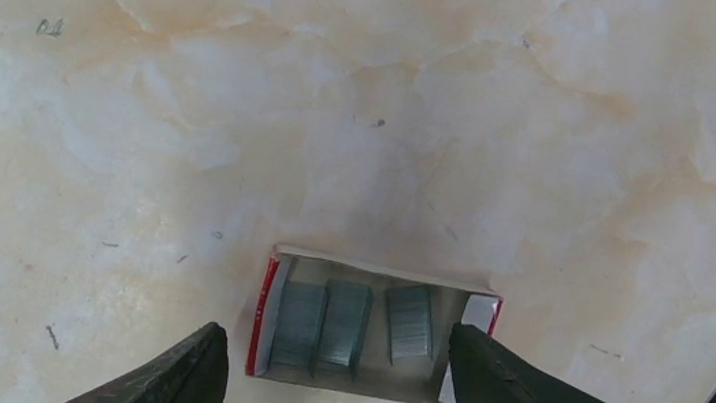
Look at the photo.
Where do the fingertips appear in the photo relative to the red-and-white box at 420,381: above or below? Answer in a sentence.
In the photo, the fingertips are above the red-and-white box at 420,381.
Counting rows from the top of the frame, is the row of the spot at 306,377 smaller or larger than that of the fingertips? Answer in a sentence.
The row number is larger for the spot at 306,377.
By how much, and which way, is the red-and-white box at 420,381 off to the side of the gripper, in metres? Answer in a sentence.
The left/right gap between the gripper fingers and the red-and-white box at 420,381 measures 0.024 metres to the right.
